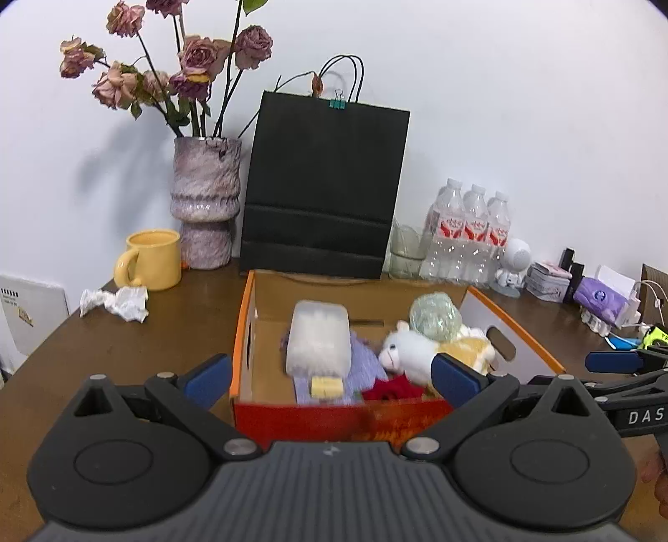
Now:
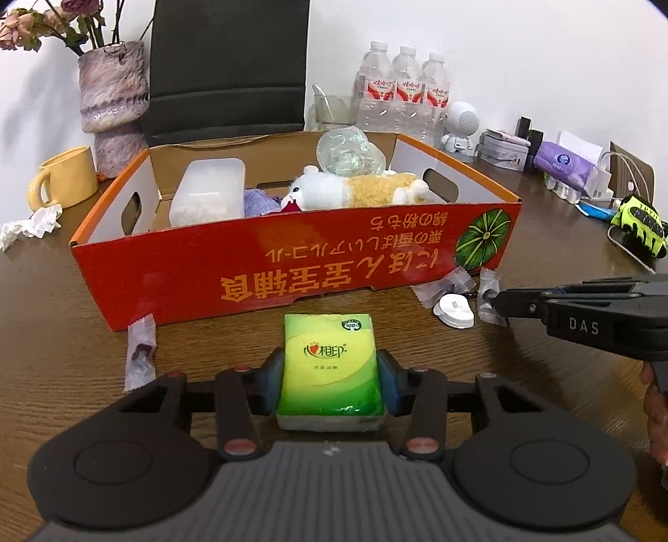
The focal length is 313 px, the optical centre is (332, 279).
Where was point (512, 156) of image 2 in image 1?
[554, 290]
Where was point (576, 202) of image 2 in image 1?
[606, 335]
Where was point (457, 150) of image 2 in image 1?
[508, 285]
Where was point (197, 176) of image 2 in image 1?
[307, 319]
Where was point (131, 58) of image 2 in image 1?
[230, 156]
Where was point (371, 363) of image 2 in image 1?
hidden
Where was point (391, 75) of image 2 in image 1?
[461, 213]
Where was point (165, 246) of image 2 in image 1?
[322, 415]
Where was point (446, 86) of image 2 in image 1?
[507, 225]
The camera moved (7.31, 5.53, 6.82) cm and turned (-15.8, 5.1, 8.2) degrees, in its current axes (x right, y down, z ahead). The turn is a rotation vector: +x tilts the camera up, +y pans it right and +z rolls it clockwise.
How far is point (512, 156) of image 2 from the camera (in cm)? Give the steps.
Match in image 1: (554, 290)
Lens distortion: too large to triangulate
Estimated depth ≈ 60.4 cm
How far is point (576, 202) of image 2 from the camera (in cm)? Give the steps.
Match in image 1: (606, 335)
Lens distortion: too large to triangulate
Estimated depth ≈ 49.2 cm
